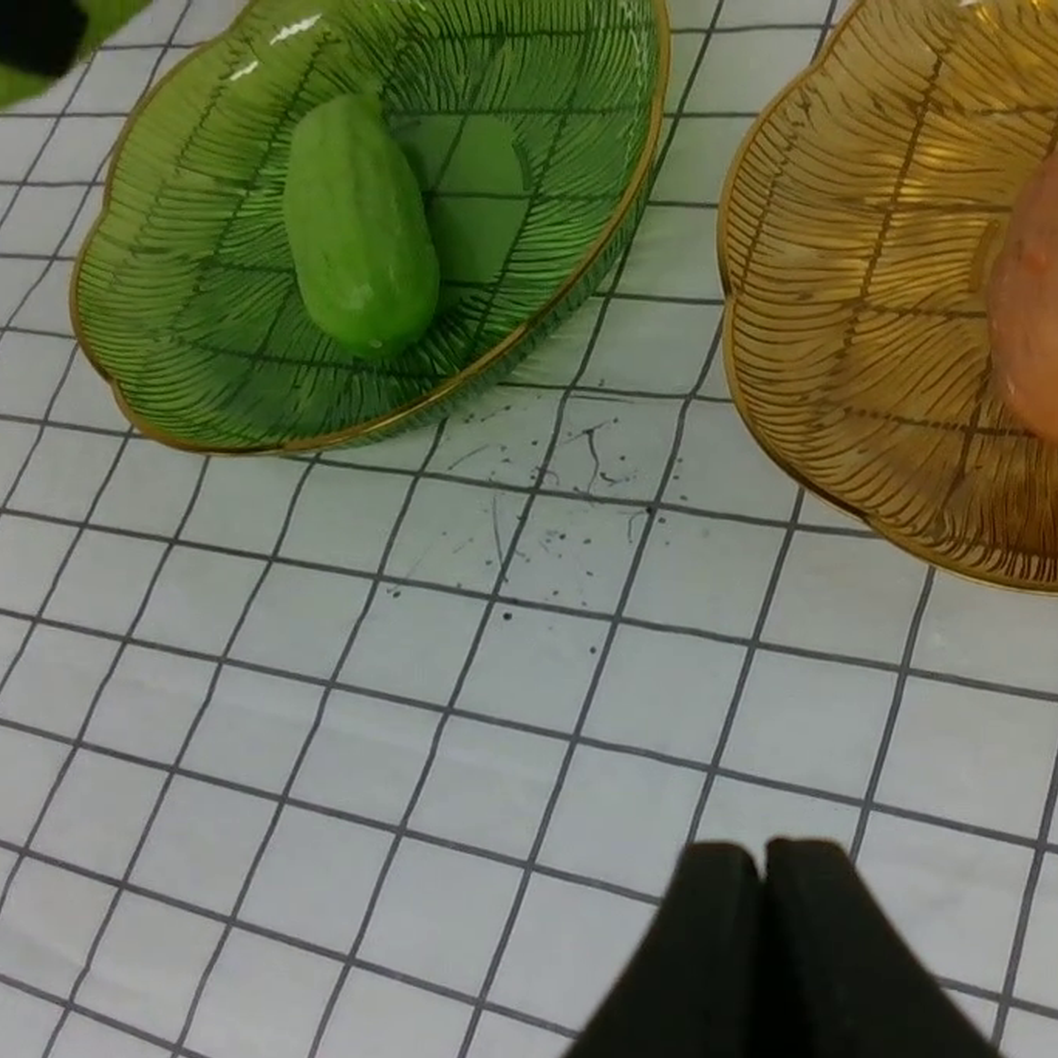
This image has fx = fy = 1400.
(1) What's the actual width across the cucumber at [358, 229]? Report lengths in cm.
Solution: Probably around 5.0 centimetres.
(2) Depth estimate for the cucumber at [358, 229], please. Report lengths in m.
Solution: Estimated at 0.488 metres.
